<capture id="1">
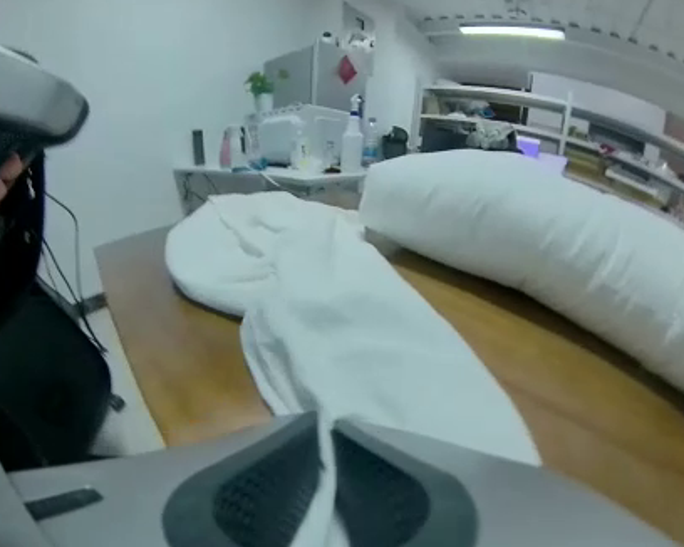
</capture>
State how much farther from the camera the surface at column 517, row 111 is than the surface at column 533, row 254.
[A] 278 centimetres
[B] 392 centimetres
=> [B]
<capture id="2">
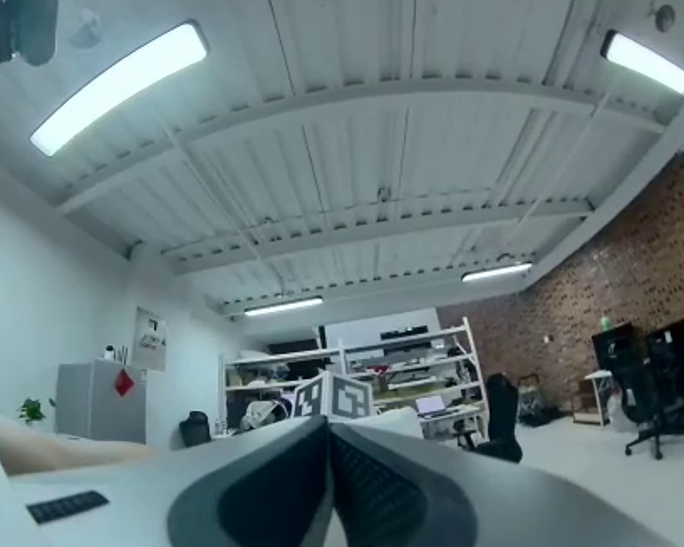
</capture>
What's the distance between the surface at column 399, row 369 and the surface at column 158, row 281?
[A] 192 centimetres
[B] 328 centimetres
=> [B]
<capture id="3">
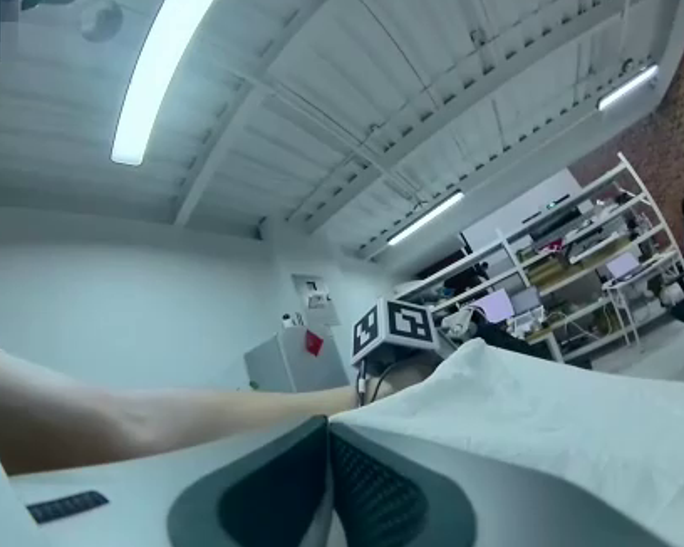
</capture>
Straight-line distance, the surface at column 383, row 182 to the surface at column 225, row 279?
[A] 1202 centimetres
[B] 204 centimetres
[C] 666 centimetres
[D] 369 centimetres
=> [B]
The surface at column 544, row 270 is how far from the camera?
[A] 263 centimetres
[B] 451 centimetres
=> [A]
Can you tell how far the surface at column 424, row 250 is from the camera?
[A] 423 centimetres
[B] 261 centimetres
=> [A]
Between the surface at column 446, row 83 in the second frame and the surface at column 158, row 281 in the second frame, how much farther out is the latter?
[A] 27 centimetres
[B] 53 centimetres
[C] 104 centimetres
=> [C]
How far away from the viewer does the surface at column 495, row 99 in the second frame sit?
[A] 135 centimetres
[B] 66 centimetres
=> [A]
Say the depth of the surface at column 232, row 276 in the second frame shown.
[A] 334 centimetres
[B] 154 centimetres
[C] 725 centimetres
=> [A]
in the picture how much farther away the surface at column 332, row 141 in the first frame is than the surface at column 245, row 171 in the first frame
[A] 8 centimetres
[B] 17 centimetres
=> [B]
